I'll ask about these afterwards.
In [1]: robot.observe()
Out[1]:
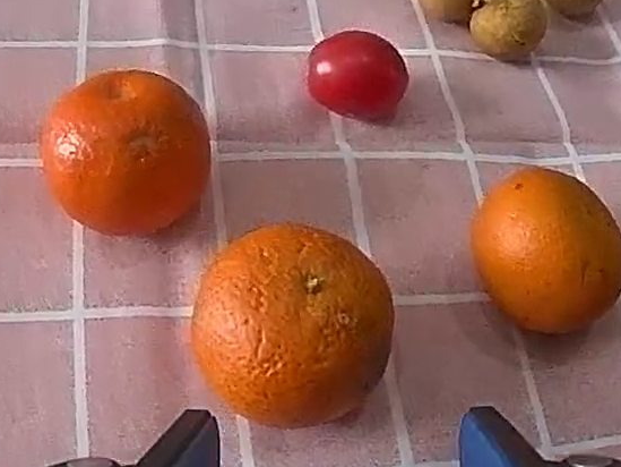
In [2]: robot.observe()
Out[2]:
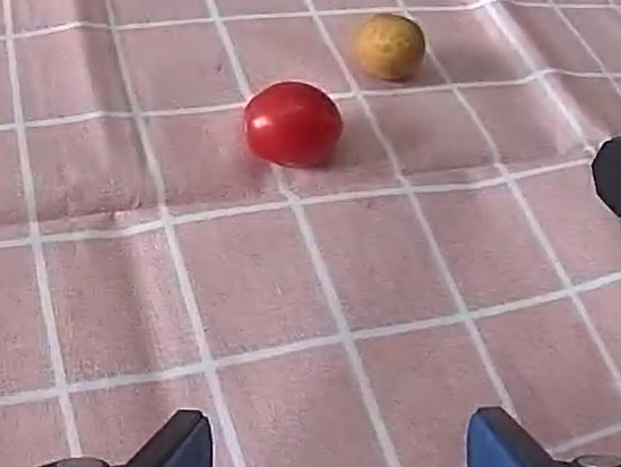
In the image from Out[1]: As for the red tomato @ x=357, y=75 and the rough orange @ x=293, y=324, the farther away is the red tomato.
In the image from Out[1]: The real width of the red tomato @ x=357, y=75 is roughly 3.2 cm.
